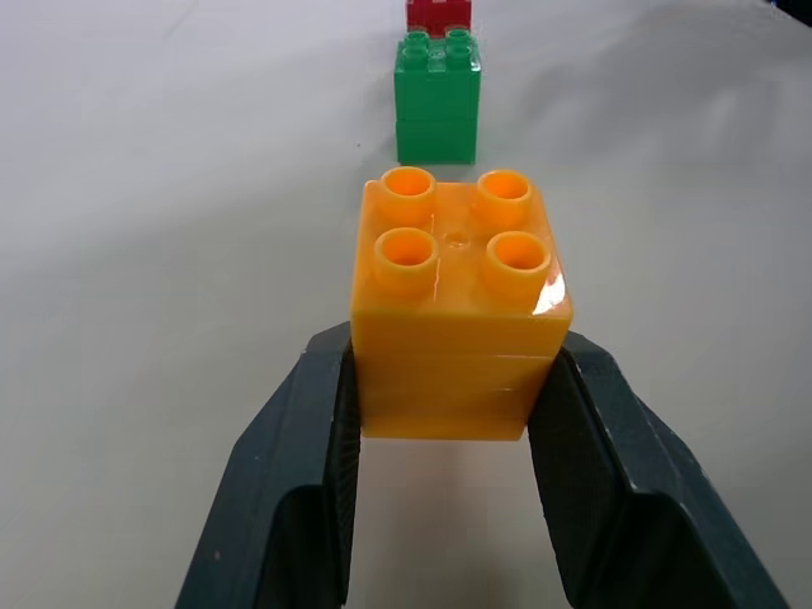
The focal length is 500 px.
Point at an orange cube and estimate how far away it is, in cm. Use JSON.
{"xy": [461, 317], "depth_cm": 7.3}
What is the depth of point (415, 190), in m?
0.092
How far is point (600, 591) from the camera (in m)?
0.067
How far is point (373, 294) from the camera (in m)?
0.075
